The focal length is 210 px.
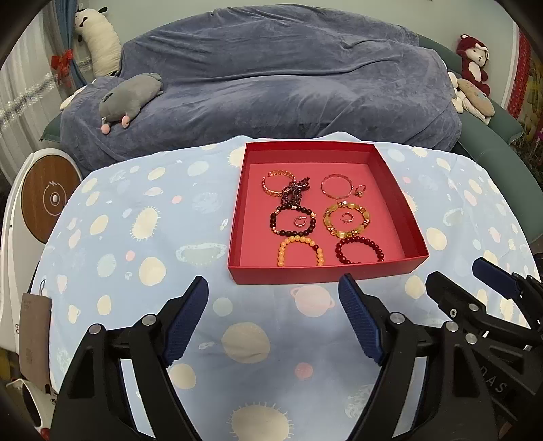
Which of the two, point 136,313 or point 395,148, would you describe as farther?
point 395,148

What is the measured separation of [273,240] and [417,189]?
30.5 centimetres

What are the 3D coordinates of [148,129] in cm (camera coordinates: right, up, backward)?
(-54.8, 40.6, -74.7)

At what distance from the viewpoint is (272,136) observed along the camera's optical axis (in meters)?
0.821

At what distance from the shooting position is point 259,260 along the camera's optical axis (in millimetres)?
265

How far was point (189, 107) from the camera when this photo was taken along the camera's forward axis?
0.763 metres

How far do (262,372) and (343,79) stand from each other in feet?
4.125

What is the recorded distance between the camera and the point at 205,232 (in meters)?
0.298

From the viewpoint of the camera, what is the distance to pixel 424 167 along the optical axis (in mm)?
383

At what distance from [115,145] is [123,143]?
5.2 cm

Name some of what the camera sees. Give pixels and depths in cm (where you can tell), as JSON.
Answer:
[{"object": "thin rose bangle", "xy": [335, 186]}, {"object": "blue patterned cloth", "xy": [136, 237], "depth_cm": 29.5}, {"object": "blue-grey blanket", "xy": [272, 84], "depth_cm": 81.3}, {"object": "shallow red box", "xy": [325, 274], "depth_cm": 22.1}, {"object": "grey plush", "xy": [132, 98], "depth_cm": 70.9}, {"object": "wooden disc", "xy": [48, 200]}]

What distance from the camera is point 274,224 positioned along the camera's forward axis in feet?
0.967

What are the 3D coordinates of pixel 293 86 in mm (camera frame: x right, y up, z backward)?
(98, 601, -797)

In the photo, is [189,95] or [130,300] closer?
[130,300]

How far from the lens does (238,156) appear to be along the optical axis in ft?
1.337

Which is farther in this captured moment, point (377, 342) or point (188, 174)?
point (188, 174)

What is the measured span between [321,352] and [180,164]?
42.6cm

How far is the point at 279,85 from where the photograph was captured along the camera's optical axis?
2.645 ft
